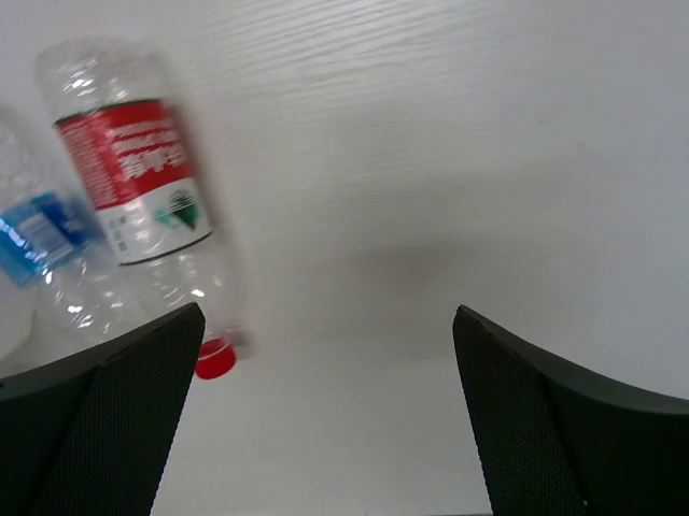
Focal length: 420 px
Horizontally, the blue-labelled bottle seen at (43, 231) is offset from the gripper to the left.
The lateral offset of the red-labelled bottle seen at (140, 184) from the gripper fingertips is 12 cm left.
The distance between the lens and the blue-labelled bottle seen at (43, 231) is 27 cm.
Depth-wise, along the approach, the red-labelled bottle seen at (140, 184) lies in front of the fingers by 11 cm.
